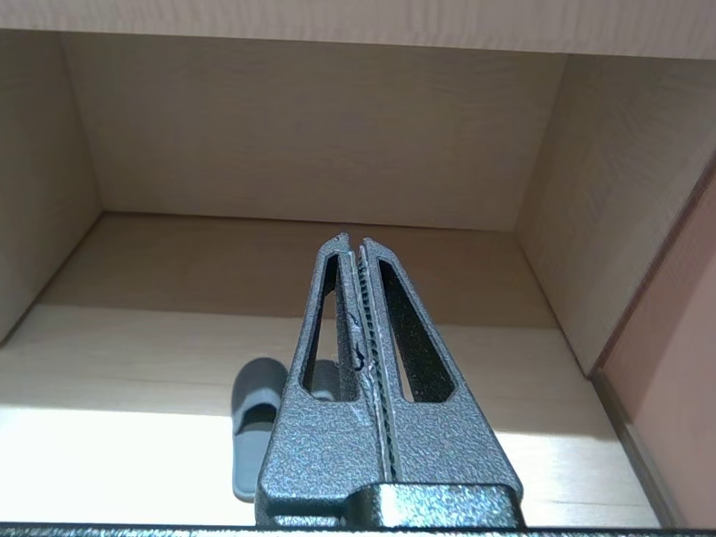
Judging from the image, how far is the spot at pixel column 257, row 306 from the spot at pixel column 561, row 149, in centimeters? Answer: The vector from the spot at pixel column 257, row 306 to the spot at pixel column 561, row 149 has a length of 77.4 centimeters.
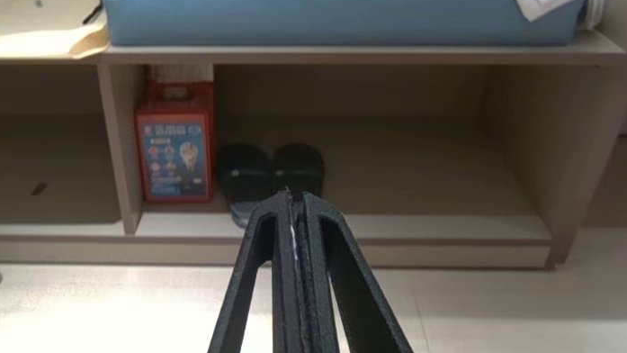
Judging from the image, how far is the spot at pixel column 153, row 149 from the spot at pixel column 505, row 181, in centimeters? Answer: The vector from the spot at pixel column 153, row 149 to the spot at pixel column 505, row 181 has a length of 73.5 centimeters.
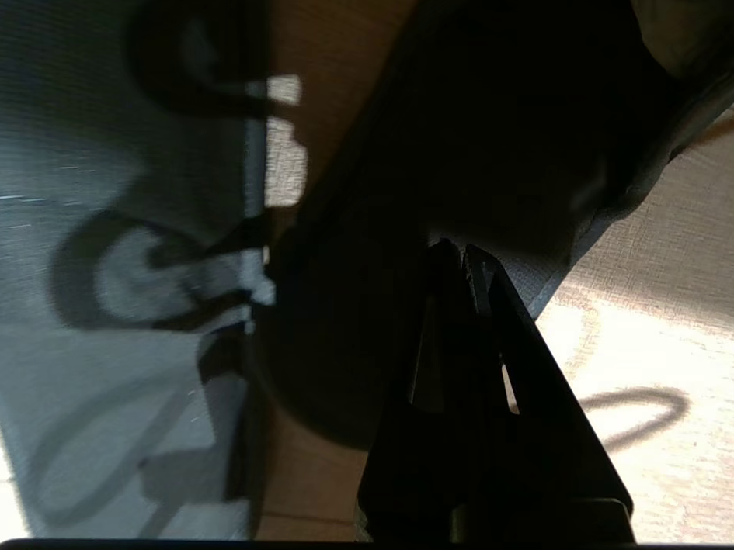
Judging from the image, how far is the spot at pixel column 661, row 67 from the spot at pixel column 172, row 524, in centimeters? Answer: The vector from the spot at pixel column 661, row 67 to the spot at pixel column 172, row 524 has a length of 22.3 centimeters.
